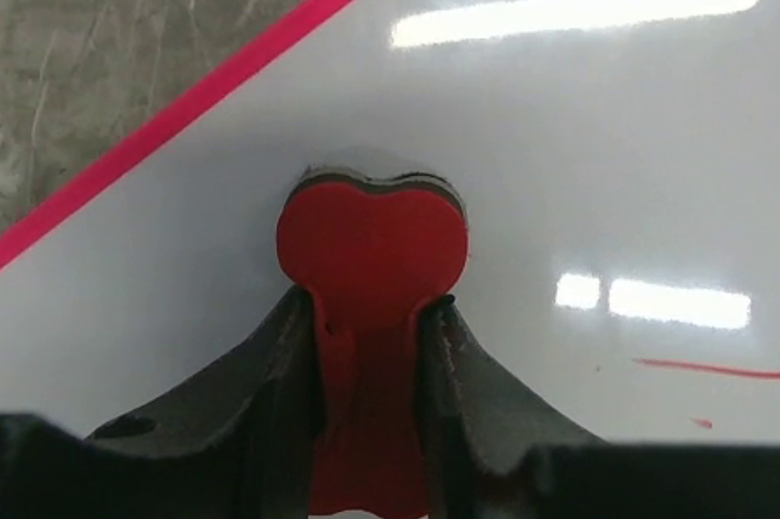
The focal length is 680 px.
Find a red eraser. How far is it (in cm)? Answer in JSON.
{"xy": [371, 251], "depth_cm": 12.7}
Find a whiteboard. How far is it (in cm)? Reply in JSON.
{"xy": [632, 115], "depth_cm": 15.1}
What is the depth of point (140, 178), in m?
0.154
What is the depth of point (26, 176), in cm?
18.4
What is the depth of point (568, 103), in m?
0.151
